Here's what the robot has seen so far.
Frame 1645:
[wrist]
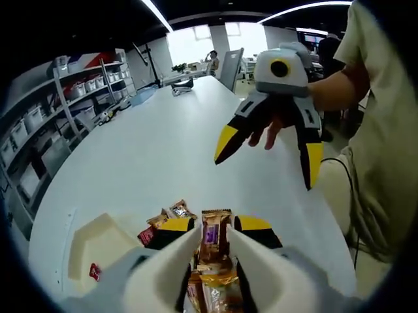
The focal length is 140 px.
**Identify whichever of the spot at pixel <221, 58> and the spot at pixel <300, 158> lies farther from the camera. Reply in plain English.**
Checking the spot at pixel <221, 58> against the spot at pixel <300, 158>, the farther from the camera turns out to be the spot at pixel <221, 58>.

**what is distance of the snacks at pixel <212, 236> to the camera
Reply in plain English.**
The camera sees the snacks at pixel <212, 236> at a depth of 14.9 cm.

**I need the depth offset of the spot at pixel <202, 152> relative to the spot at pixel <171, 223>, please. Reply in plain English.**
The range offset of the spot at pixel <202, 152> beyond the spot at pixel <171, 223> is 21.7 cm.

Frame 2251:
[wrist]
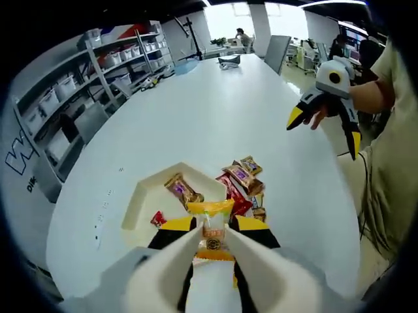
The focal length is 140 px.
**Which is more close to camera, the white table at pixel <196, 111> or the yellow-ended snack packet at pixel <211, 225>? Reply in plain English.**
Looking at the white table at pixel <196, 111> and the yellow-ended snack packet at pixel <211, 225>, what sits nearer the lens is the yellow-ended snack packet.

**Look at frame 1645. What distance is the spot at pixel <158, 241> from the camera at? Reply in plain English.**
The z-distance from the camera to the spot at pixel <158, 241> is 7.0 cm.

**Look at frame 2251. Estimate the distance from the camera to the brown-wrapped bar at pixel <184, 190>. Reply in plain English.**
The range from the camera to the brown-wrapped bar at pixel <184, 190> is 24.2 cm.

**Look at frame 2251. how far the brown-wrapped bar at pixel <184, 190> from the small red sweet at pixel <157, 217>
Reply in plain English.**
A straight line from the brown-wrapped bar at pixel <184, 190> to the small red sweet at pixel <157, 217> would be 7.3 cm long.

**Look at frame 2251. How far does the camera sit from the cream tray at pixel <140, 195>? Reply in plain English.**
In camera coordinates, the cream tray at pixel <140, 195> has a depth of 26.0 cm.

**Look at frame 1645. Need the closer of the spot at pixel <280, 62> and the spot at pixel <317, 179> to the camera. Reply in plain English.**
Of the spot at pixel <280, 62> and the spot at pixel <317, 179>, the shallower in depth is the spot at pixel <280, 62>.

